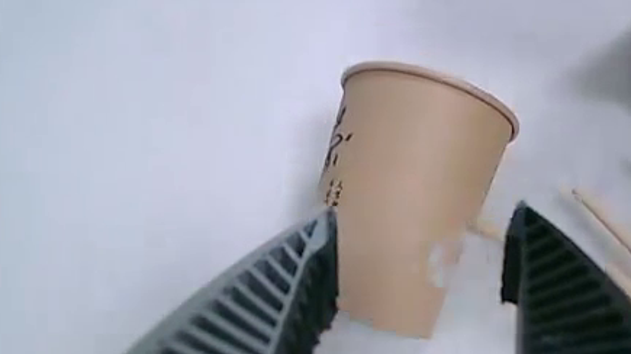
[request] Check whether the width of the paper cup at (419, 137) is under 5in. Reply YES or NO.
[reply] YES
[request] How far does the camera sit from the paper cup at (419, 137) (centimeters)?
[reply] It's about 22.4cm away.
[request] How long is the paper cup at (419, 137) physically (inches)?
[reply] 3.4in or so.
